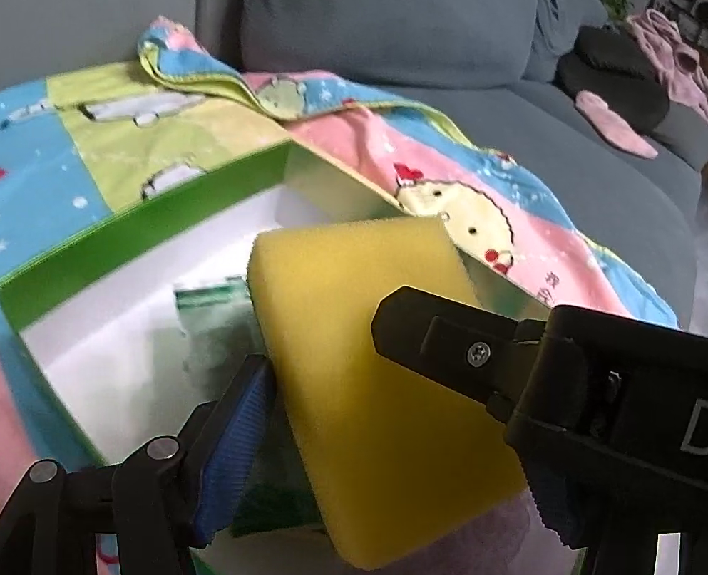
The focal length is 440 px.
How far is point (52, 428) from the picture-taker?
17.4 cm

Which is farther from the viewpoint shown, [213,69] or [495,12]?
[495,12]

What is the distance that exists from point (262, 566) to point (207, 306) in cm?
11.9

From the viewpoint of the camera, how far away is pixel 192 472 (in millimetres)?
75

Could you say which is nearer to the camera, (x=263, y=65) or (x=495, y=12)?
(x=263, y=65)

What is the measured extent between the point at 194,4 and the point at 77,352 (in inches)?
20.48

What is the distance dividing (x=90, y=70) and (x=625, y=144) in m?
1.070

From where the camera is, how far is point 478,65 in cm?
71.0

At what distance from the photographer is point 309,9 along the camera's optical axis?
1.518 ft

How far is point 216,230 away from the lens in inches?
10.22

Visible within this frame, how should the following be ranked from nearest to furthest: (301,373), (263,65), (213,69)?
1. (301,373)
2. (213,69)
3. (263,65)

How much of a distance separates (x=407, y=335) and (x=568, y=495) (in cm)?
5.1

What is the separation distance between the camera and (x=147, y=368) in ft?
0.700

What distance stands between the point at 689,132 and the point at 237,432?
4.976ft

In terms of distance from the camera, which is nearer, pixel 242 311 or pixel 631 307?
pixel 242 311

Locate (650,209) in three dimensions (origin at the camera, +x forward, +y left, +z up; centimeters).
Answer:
(63.2, -51.7, 12.8)

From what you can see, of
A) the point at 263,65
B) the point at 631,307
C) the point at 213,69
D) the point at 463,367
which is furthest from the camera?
the point at 263,65

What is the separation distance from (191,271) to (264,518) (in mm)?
163

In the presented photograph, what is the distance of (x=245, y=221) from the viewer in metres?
0.281

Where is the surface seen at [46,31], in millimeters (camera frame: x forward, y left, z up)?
(362, 378, 290)

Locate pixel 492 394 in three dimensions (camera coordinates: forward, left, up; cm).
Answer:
(7.9, -2.6, -2.1)

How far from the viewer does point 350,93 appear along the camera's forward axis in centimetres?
46.6

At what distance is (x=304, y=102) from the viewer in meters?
0.469
